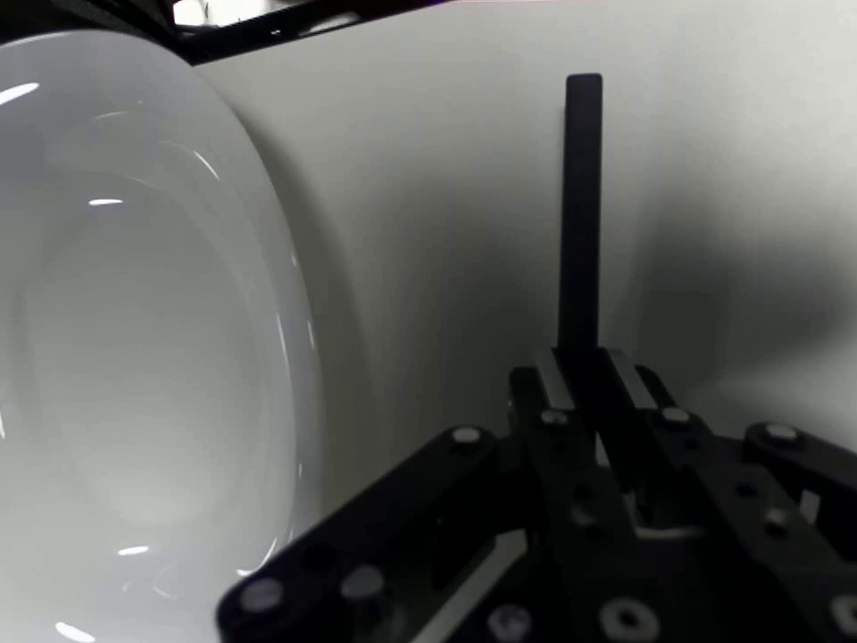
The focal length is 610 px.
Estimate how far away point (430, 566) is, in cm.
10.3
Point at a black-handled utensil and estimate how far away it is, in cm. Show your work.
Position in the image: (581, 205)
Edge pixels: (577, 354), (584, 73)
Apparent size = √((584 − 577)² + (354 − 73)²) = 281 px
True size ≈ 7.4 cm
Distance = focal length × true size / apparent size = 610 × 7.4 / 281 = 16.1 cm
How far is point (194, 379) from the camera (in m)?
0.22
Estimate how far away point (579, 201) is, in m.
0.17
